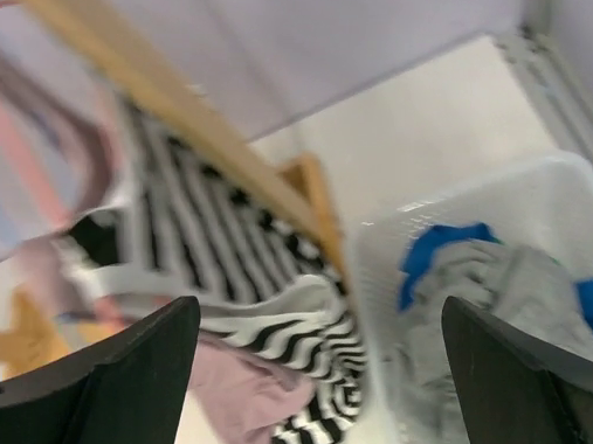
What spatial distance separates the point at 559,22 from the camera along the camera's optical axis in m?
0.611

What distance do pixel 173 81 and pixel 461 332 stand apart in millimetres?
289

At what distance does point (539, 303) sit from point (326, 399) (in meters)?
0.275

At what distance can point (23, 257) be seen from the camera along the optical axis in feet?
0.750

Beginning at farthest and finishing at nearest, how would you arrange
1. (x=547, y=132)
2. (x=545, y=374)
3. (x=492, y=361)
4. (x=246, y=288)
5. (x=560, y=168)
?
(x=547, y=132) > (x=560, y=168) > (x=246, y=288) > (x=492, y=361) > (x=545, y=374)

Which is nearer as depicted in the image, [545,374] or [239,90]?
[545,374]

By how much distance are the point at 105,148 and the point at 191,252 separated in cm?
9.4

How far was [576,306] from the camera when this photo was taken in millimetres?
370

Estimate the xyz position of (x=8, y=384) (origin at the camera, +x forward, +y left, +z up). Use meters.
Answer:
(0.081, 0.050, -0.029)

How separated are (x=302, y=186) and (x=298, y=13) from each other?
0.730 feet

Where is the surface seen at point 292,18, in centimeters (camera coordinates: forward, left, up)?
(60.1, 0.4, 26.2)

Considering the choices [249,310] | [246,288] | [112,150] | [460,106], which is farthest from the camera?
[460,106]

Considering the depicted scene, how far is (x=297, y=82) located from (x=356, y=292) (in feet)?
1.179

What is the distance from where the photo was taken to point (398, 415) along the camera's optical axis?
16.38 inches

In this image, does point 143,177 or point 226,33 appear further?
point 226,33

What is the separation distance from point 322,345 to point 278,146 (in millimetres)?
440

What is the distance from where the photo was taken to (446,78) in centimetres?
66.8

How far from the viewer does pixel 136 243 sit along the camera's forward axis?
0.762 feet

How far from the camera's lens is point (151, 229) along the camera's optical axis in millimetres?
260

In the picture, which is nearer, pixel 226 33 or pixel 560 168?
pixel 560 168

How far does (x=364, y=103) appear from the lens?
712mm

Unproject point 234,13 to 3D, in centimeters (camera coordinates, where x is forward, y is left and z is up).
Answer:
(58.1, 7.6, 25.7)

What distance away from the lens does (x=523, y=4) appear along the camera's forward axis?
64.9 cm
